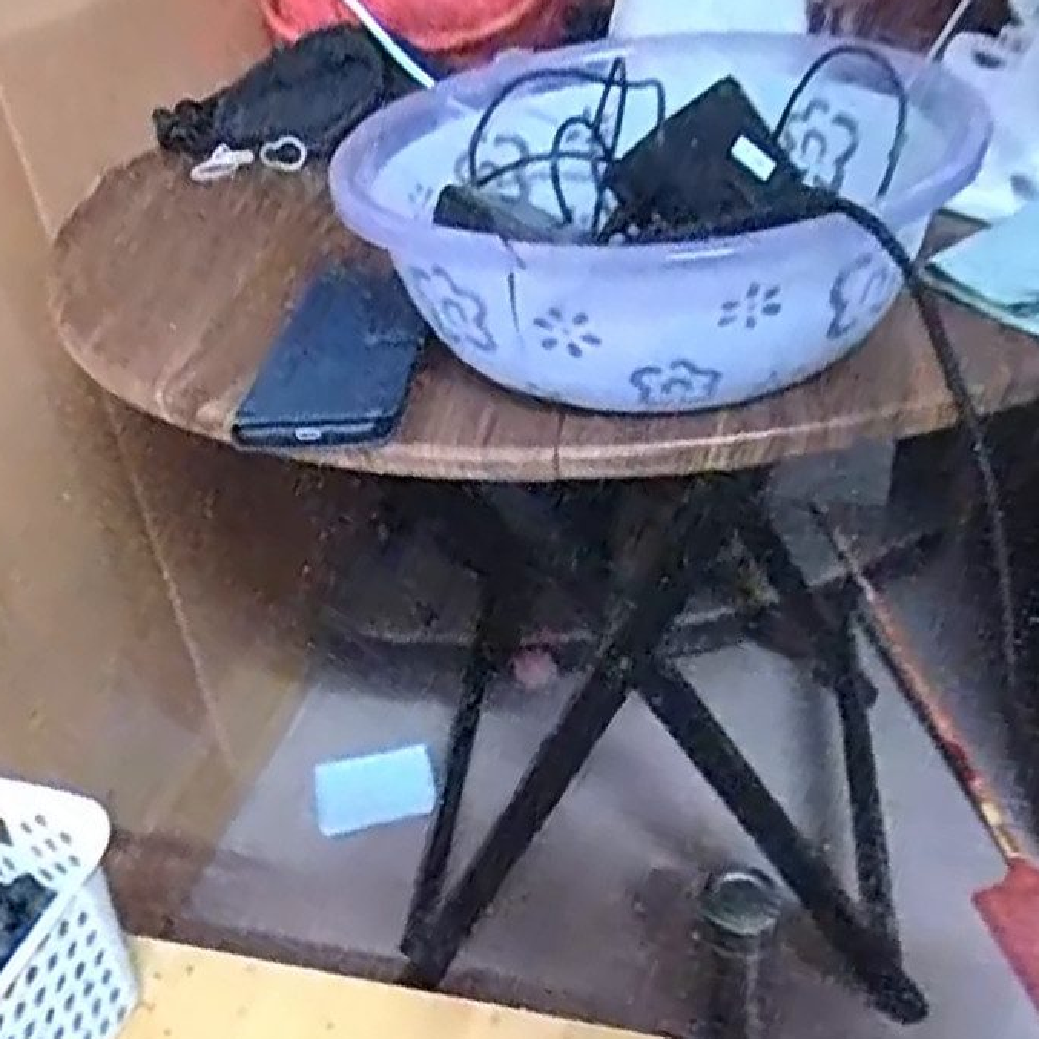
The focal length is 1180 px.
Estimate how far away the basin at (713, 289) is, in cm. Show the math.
Endpoints: (326, 173), (975, 173)
Physical size ~ 32.0 cm
Apparent size = 975 - 326 = 649 px
Distance = focal length * physical size / apparent size = 1180 * 32.0 / 649 = 58.2 cm
